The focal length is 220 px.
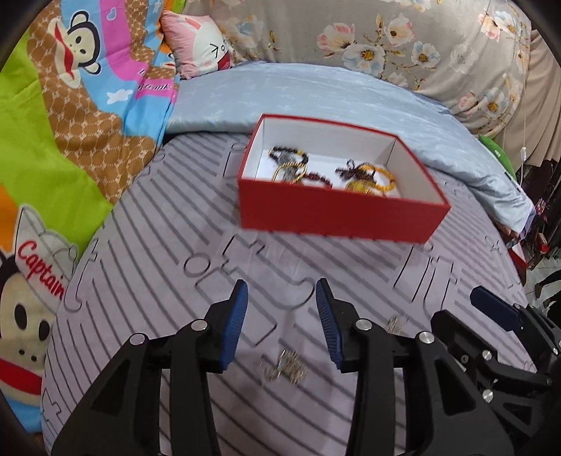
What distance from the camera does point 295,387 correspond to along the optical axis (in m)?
0.131

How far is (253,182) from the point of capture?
0.589 ft

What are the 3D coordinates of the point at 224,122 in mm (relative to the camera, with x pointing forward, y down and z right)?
(350, -192, -101)

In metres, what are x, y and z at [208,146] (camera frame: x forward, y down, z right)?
(0.341, -0.141, -0.125)

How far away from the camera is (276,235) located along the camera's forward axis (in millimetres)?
224

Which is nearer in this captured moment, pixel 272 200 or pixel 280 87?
pixel 272 200

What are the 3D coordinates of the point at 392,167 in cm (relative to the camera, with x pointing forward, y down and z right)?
(32.6, -10.4, 19.2)

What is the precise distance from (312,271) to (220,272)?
86 millimetres

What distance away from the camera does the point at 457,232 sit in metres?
0.250

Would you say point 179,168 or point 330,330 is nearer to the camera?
point 330,330

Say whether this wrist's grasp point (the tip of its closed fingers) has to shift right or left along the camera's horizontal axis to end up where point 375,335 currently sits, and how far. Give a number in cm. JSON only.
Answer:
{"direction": "right", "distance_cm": 3.6}

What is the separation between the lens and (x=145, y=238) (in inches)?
8.06

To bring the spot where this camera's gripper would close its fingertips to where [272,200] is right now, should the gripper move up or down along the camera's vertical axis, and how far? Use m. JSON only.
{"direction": "up", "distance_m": 0.060}

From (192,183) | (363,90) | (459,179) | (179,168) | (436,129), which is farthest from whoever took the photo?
(363,90)

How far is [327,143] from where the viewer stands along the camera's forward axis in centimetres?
32.9

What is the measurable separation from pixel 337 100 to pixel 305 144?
0.287m

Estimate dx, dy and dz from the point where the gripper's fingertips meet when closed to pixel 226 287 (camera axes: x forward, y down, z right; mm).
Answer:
(51, 18, -47)

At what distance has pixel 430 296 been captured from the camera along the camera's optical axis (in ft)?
0.604

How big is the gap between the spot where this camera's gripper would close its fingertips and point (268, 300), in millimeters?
56

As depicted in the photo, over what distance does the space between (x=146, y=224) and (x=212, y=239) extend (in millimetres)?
87

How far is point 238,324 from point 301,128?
0.305 m

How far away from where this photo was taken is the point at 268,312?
0.170m

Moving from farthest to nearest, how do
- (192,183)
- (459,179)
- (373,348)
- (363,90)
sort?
(363,90), (459,179), (192,183), (373,348)

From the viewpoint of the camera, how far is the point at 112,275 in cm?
17.0

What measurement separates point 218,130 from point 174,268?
11.10 inches

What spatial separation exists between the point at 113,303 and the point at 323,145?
36.1 cm

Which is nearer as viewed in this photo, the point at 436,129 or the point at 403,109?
the point at 436,129
